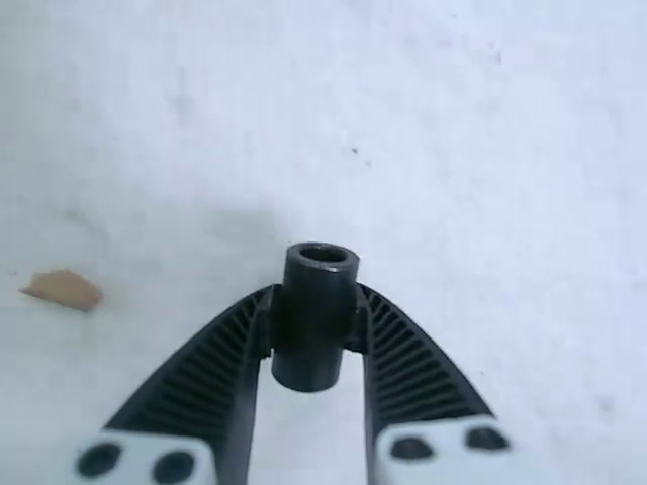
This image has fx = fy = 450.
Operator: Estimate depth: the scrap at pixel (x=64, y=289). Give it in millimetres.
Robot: 158 millimetres
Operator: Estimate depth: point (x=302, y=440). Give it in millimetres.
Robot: 176 millimetres
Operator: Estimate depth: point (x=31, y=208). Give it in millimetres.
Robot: 158 millimetres
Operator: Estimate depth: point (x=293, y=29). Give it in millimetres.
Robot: 159 millimetres
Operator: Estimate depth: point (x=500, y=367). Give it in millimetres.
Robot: 180 millimetres
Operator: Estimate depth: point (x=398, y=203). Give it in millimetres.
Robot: 169 millimetres
